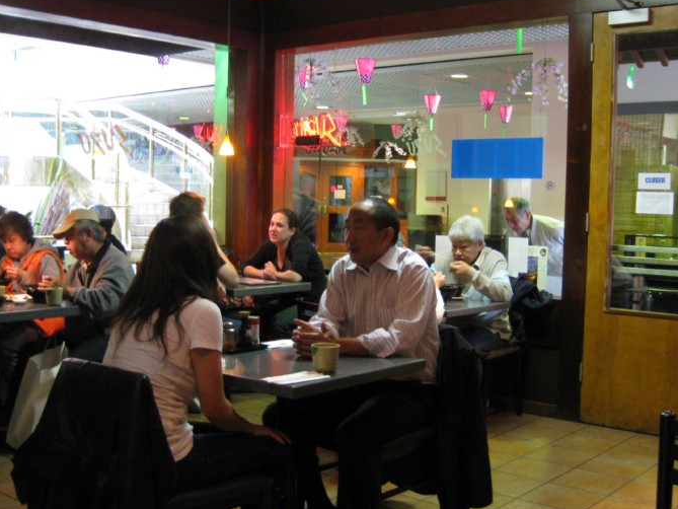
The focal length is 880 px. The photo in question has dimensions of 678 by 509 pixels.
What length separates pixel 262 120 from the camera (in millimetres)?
6512

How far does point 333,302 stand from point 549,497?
1324 mm

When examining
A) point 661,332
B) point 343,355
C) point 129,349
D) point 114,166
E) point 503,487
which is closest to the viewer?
point 129,349

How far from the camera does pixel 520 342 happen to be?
5.25 meters

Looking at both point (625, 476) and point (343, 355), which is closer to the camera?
point (343, 355)

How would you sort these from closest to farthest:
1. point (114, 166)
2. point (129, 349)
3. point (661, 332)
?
1. point (129, 349)
2. point (661, 332)
3. point (114, 166)

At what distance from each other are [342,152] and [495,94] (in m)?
1.26

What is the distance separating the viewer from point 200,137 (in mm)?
6353

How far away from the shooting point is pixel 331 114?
21.5 feet

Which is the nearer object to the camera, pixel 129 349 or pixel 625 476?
pixel 129 349

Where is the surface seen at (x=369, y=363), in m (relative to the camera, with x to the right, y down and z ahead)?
(0.11, 0.38, 3.09)

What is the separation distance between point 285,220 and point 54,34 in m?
1.82

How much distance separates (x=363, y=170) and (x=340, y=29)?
103 centimetres

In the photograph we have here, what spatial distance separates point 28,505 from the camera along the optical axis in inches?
101

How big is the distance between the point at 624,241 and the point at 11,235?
3374 millimetres

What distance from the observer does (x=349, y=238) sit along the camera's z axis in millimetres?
3406

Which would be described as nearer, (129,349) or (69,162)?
(129,349)

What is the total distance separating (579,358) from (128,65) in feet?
11.2

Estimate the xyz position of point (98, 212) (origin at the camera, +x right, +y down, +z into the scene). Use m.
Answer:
(-1.37, -0.24, 5.02)

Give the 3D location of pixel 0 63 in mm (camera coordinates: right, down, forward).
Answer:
(-1936, -1092, 5061)

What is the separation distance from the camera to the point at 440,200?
238 inches

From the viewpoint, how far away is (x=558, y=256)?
5539mm

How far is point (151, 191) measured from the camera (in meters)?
5.87
